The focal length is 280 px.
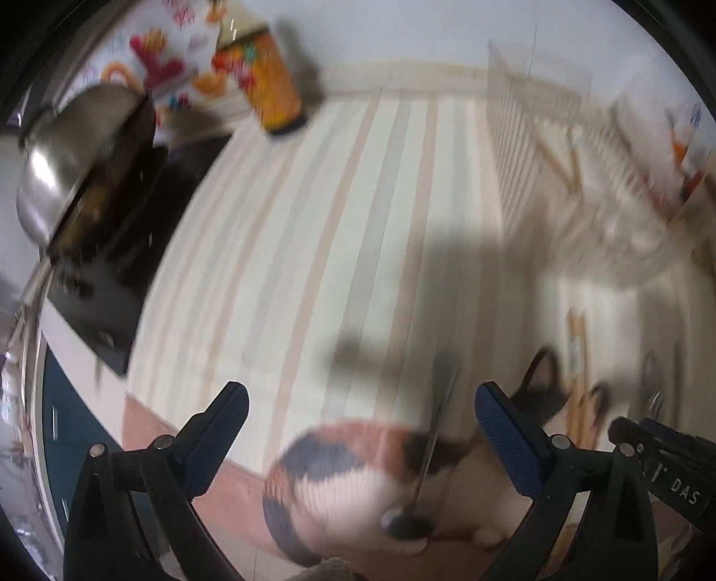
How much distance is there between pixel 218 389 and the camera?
20.9 centimetres

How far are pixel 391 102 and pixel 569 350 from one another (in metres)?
0.350

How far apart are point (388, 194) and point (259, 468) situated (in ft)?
0.865

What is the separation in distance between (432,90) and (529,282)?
0.288 meters

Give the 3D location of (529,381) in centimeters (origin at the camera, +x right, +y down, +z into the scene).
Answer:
(12.4, 5.7, 16.6)

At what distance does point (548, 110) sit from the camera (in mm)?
232

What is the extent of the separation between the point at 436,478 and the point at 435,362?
86 millimetres

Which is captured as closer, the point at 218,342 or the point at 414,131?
the point at 218,342

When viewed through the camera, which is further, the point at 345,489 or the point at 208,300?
the point at 208,300

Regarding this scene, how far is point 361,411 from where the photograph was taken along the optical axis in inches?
7.25

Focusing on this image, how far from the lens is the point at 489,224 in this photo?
0.211 metres

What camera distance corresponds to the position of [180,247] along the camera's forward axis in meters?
0.274

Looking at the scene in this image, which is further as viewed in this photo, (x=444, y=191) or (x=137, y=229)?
(x=137, y=229)

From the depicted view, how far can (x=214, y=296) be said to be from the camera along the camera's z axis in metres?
0.240

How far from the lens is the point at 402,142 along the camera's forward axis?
0.850 feet

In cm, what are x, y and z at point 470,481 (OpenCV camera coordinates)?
(7.9, 12.7, 15.2)

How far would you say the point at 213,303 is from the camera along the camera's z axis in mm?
237
